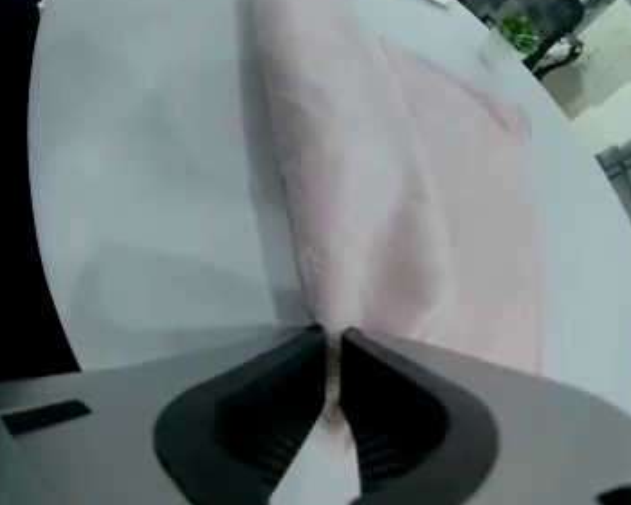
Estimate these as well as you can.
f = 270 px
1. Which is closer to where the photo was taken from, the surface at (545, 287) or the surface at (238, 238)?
The surface at (238, 238)
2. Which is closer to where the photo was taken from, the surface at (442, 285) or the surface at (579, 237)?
The surface at (442, 285)
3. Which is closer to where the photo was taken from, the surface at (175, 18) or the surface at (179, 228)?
The surface at (179, 228)
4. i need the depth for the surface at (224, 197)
12.5 centimetres
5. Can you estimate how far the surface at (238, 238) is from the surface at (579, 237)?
33.6 centimetres
